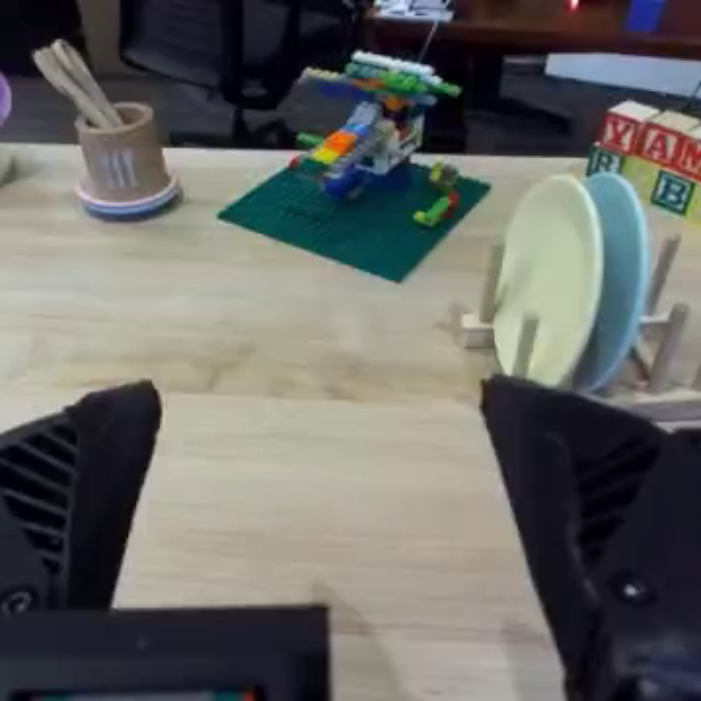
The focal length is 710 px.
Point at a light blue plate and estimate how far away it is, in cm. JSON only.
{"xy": [626, 230], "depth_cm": 33.0}
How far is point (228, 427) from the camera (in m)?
0.386
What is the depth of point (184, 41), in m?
1.927
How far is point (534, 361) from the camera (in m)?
0.370
